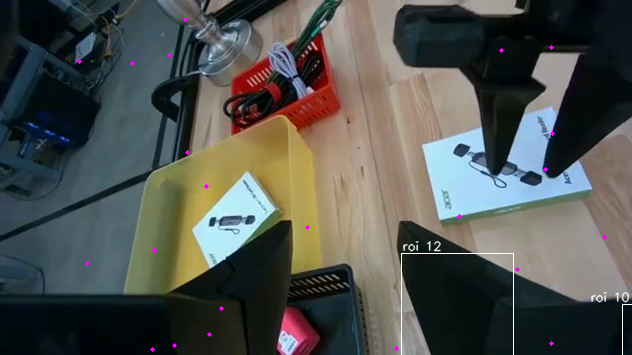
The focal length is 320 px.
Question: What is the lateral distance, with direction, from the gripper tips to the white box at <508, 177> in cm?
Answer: right 15.5

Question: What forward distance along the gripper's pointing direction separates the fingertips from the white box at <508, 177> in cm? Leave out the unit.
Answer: 16.4

